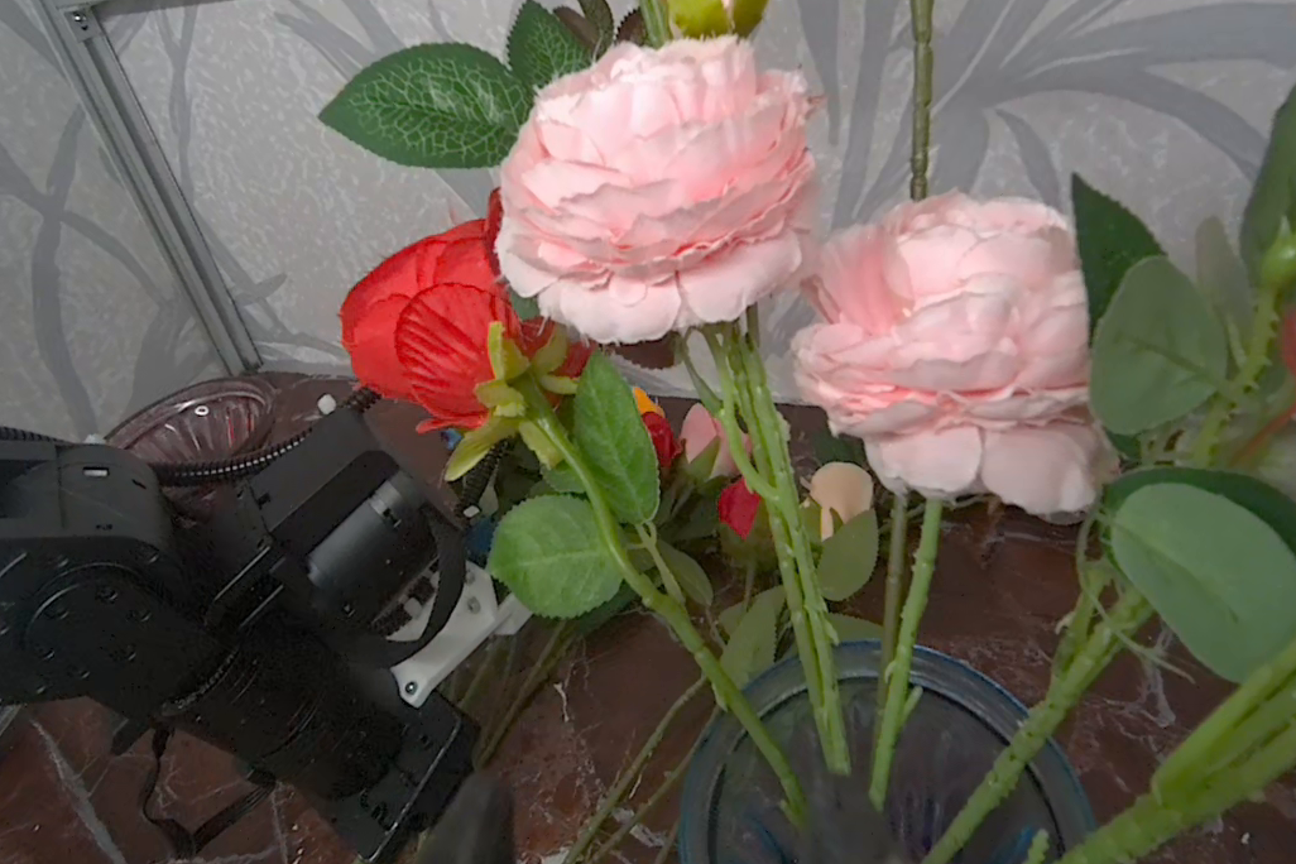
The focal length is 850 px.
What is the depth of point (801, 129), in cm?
18.1
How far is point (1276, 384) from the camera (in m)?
0.160
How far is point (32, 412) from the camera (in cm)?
80.0
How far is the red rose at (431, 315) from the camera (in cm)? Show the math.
Real span ≈ 4.5 cm
Edge pixels: (394, 255), (477, 387)
Span in the image = √((477 − 394)² + (387 − 255)²) = 156 px
Distance from the camera = focal length × real span ÷ span in the image = 850 × 4.5 ÷ 156 = 24.5 cm
